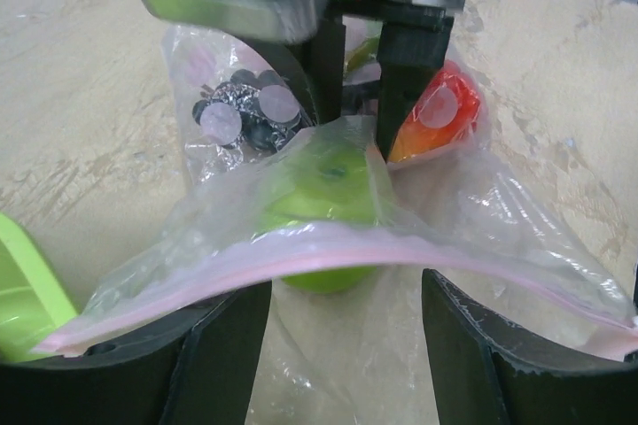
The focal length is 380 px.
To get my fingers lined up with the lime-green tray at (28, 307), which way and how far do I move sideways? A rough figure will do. 19 cm left
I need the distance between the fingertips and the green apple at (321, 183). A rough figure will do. approximately 5 cm
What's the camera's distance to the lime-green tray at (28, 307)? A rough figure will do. approximately 22 cm
